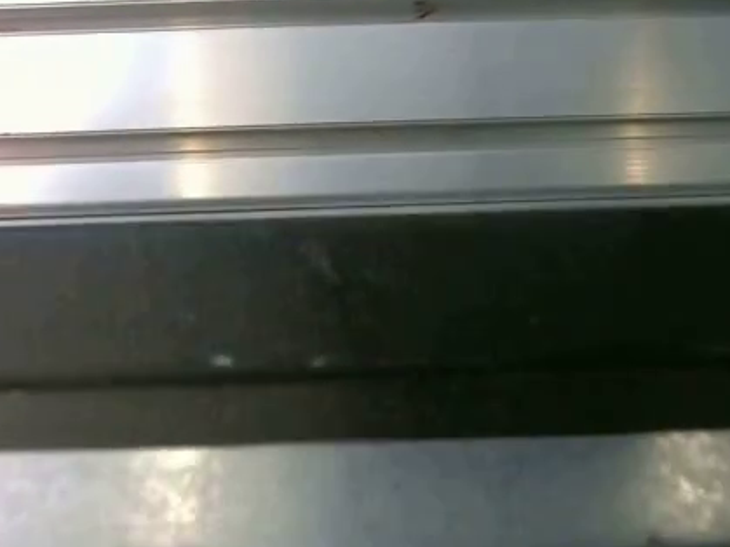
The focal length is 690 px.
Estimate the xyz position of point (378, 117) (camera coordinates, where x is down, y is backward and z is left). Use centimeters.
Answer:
(-4.8, -21.2, -0.4)

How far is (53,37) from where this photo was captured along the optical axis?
0.211 metres

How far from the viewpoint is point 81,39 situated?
211 mm

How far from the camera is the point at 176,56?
0.211 metres

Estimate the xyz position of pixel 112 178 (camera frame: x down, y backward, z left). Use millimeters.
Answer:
(-29, -213, 77)

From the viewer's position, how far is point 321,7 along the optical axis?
0.690 feet

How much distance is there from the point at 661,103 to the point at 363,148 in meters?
0.094

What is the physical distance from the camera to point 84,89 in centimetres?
21.1

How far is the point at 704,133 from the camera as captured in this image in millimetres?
211

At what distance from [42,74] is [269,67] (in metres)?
0.070

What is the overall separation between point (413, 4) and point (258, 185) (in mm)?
74

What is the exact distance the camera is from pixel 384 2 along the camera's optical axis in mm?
210

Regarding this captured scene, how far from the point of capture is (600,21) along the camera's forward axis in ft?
0.682

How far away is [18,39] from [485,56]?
14.4cm

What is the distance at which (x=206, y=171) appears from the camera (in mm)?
213

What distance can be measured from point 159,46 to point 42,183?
0.055 meters

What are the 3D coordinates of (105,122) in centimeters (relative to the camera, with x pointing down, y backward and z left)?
(-4.6, -21.1, 7.9)
